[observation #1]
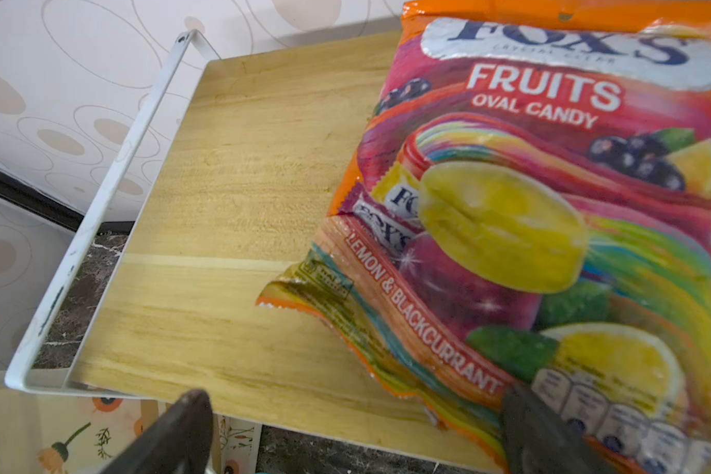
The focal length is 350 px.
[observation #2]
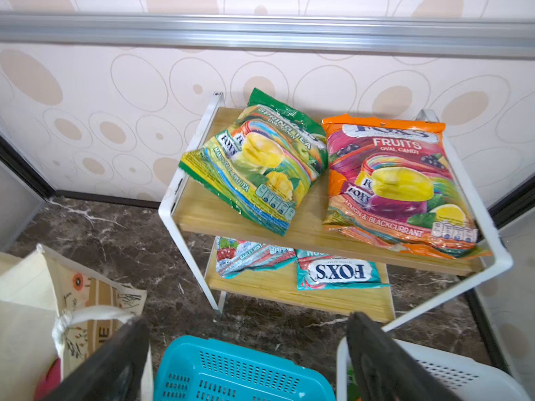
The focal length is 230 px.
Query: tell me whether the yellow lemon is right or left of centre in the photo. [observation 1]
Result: Right
